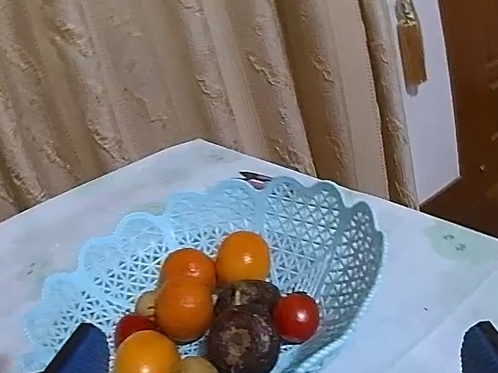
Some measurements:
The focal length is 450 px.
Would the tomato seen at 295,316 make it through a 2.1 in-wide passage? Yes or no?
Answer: Yes.
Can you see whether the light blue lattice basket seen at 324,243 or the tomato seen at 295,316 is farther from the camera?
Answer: The light blue lattice basket.
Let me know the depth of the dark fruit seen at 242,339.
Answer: Maybe 22.7 cm.
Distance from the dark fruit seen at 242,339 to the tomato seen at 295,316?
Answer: approx 3.3 cm
